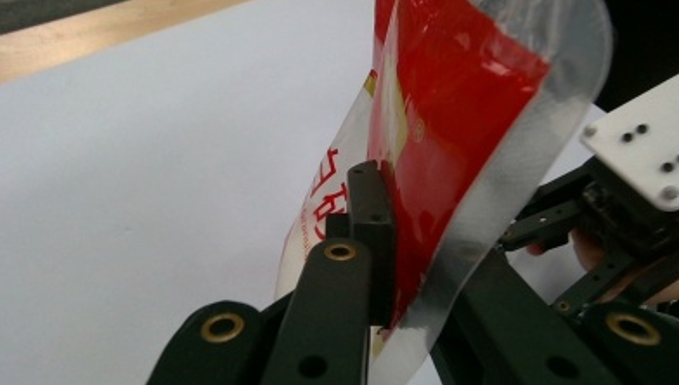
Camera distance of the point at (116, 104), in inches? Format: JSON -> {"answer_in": 12}
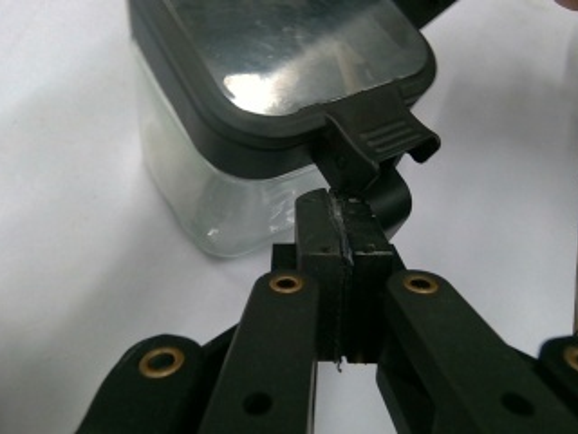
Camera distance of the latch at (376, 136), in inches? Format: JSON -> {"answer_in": 3}
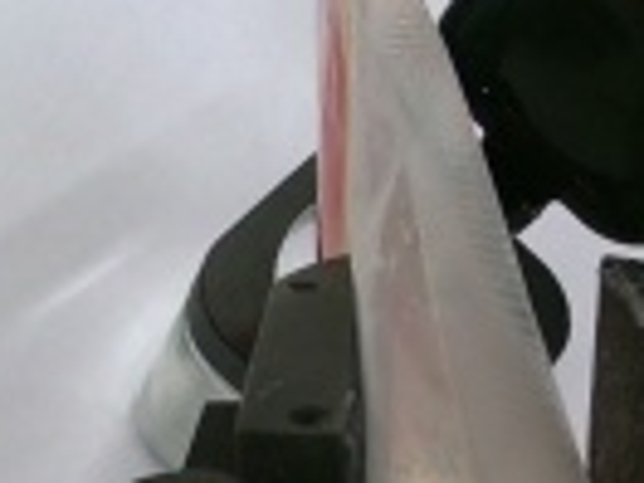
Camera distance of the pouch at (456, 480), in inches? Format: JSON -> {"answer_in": 3}
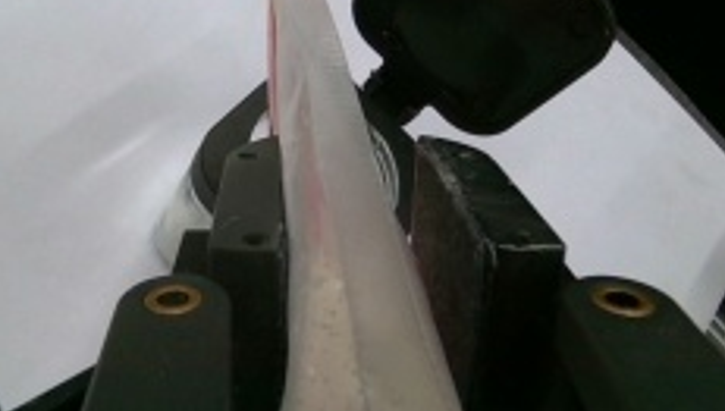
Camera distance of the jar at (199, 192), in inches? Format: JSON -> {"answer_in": 9}
